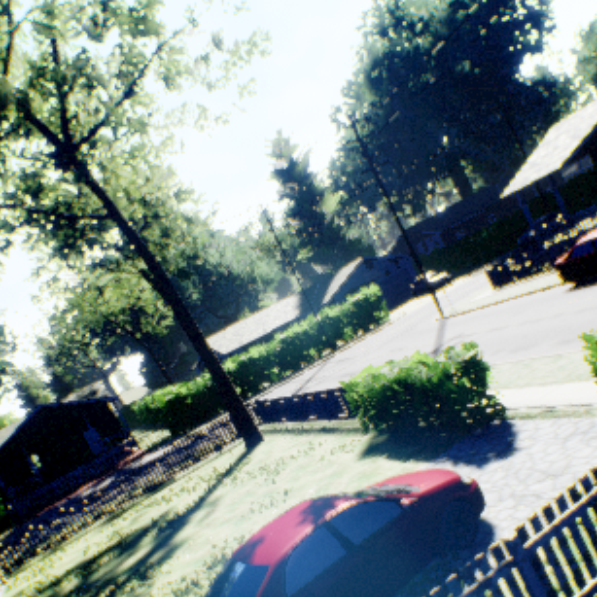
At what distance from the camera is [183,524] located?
18.1 metres

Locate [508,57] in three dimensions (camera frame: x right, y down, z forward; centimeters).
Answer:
(2217, -2472, 7154)

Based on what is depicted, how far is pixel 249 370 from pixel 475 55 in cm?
5112

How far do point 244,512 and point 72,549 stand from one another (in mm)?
10326

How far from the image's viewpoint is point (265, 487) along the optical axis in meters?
17.8

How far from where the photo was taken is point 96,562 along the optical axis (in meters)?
18.2

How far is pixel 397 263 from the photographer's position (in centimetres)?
6418

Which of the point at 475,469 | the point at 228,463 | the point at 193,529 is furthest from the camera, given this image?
the point at 228,463

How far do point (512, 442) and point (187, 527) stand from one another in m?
10.1

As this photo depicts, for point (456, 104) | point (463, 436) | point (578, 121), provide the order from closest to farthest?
1. point (463, 436)
2. point (578, 121)
3. point (456, 104)

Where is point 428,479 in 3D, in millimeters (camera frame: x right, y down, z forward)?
(1981, 2768, 9150)

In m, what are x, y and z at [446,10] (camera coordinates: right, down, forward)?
(17.41, -33.07, 80.77)

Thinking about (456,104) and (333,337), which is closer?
(333,337)

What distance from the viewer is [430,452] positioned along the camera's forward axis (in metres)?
13.7

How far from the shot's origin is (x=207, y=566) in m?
13.1

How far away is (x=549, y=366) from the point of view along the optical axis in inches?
612

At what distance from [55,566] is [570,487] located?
20231 millimetres

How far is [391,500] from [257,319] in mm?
58013

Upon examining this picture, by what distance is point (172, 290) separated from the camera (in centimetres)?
2535

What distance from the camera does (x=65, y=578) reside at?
18.2 meters

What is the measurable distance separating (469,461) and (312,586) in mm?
5694

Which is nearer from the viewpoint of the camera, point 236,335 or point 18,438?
point 18,438
